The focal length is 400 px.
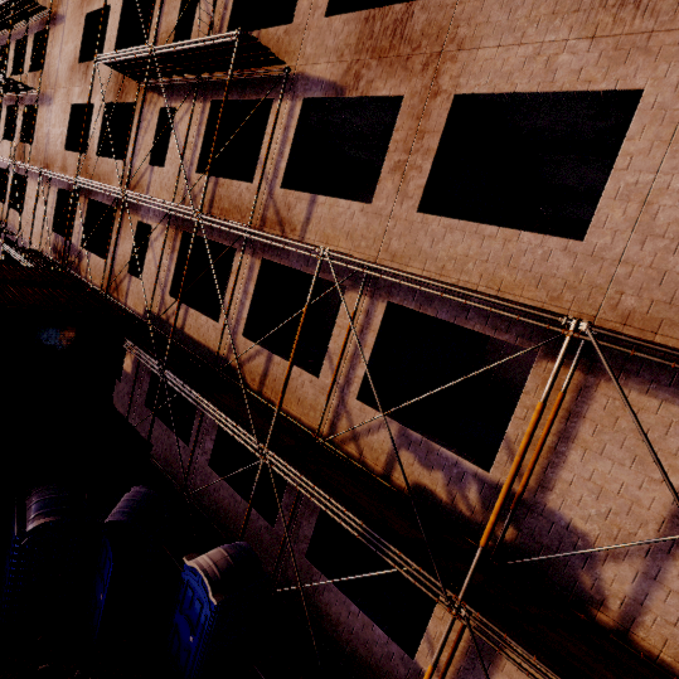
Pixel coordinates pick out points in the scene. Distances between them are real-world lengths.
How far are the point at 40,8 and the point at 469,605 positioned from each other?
30904 millimetres

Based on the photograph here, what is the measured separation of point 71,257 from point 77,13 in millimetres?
11877

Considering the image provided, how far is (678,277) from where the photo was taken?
18.5 feet

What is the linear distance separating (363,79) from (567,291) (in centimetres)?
620

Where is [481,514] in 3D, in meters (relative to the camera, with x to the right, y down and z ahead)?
(2.42, 2.99, 7.09)

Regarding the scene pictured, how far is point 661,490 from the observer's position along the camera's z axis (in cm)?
571

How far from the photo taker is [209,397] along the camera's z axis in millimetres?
9320

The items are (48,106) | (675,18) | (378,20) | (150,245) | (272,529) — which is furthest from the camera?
(48,106)

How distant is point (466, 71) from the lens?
24.2 ft

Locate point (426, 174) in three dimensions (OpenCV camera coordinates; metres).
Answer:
(1.65, -3.19, 7.80)

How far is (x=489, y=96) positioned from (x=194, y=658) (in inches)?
444

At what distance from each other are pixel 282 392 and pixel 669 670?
21.9ft

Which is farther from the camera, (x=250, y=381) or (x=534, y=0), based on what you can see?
(x=250, y=381)

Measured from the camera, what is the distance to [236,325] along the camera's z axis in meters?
11.0

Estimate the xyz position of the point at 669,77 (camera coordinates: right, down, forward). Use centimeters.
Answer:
(453, -362, 571)

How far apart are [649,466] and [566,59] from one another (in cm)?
623

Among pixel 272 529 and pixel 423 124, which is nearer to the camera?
pixel 423 124

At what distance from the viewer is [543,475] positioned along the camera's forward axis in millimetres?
6544

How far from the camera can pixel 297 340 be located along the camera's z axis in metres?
7.31

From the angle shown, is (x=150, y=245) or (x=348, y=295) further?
(x=150, y=245)

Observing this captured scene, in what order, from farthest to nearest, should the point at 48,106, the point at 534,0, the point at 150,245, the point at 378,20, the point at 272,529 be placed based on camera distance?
the point at 48,106 > the point at 150,245 > the point at 272,529 > the point at 378,20 > the point at 534,0

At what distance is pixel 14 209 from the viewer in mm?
23978

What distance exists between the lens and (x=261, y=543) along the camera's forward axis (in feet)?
33.6
